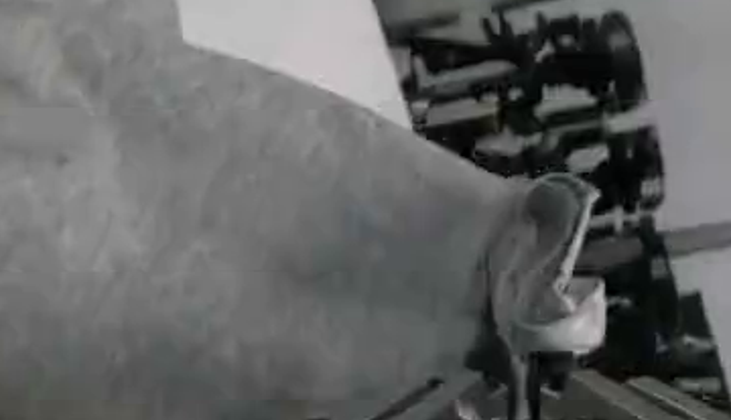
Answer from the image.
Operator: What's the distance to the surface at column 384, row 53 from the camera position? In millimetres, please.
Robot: 573
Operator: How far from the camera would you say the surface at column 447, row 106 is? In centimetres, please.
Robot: 111.7
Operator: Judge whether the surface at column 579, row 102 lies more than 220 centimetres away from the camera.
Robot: nope
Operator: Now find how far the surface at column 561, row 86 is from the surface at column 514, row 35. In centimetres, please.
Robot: 16.4
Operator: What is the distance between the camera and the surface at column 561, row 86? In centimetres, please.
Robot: 110.7
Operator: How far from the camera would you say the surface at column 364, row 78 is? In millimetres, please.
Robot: 510
